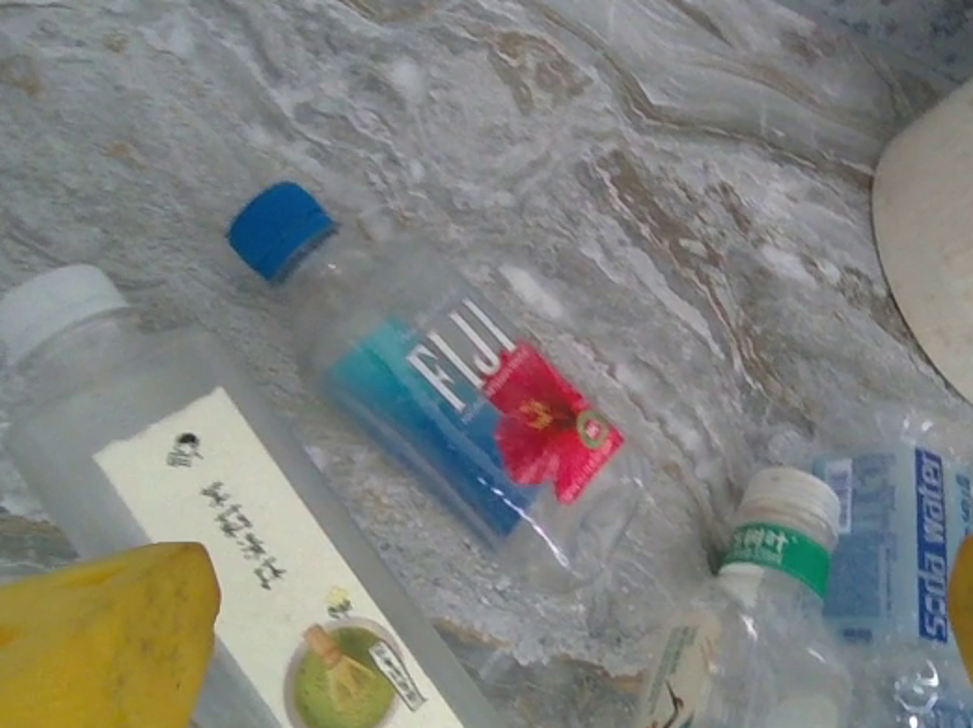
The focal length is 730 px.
Query: From the camera's view, to sweep the white-labelled bottle at (748, 676) away from the gripper, do you sweep to the left?
(1) yes
(2) no
Result: 2
Query: If the Fiji bottle at (399, 341) started tipping sideways toward the white-labelled bottle at (748, 676), which side of the Fiji bottle at (399, 341), left or right as the camera sees it, would need a brace?
(1) right
(2) left
Result: 1
Query: Could a small rightward step, from the camera's view, help line the gripper up with the Fiji bottle at (399, 341)?
(1) yes
(2) no
Result: 2
